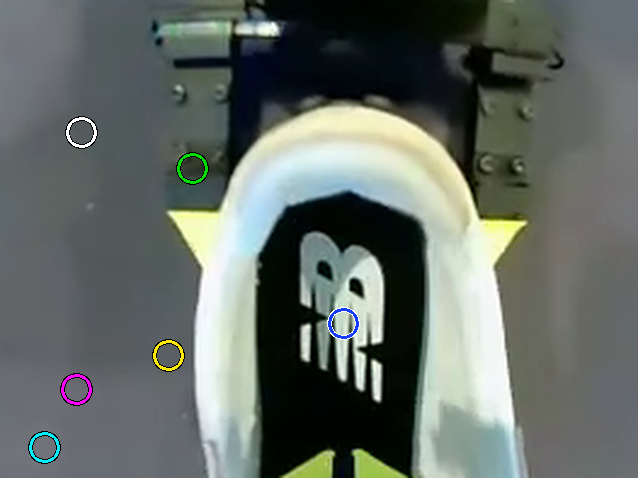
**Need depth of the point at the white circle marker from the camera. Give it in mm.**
Depth: 223 millimeters.

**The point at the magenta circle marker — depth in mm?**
Roughly 219 millimeters.

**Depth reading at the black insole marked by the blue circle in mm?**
The depth is 172 millimeters.

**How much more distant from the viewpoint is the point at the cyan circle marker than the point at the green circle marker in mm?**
The gap is 58 millimeters.

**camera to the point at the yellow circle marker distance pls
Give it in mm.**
Depth: 217 millimeters.

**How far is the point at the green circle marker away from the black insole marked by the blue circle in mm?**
Looks like 72 millimeters.

